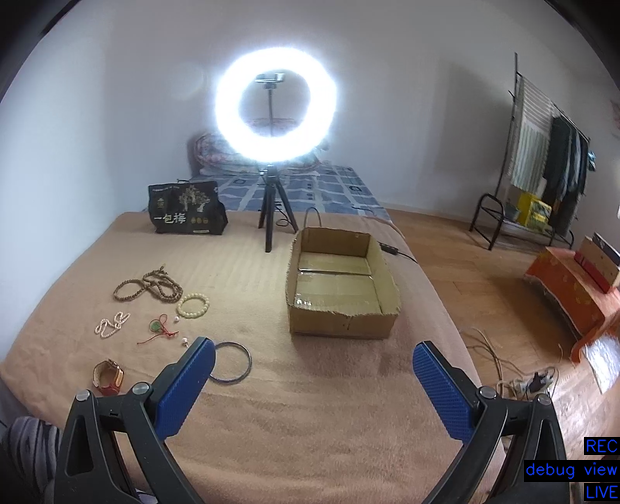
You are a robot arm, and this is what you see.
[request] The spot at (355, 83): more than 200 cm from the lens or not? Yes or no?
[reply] No
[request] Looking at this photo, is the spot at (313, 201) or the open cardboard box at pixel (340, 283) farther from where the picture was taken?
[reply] The farther one is the spot at (313, 201).
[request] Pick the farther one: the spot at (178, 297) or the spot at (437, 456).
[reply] The spot at (178, 297) is further away.
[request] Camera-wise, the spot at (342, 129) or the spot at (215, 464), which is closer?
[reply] I'd say the spot at (215, 464).
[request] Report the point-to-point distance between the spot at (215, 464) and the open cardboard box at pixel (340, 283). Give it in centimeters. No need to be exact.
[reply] ~38 cm
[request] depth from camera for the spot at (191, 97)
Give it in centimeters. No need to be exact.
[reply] 96 cm from the camera.
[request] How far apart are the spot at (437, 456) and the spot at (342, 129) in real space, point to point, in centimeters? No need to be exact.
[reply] 183 cm
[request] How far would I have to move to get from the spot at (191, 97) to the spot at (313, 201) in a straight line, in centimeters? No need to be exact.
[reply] I get 99 cm.
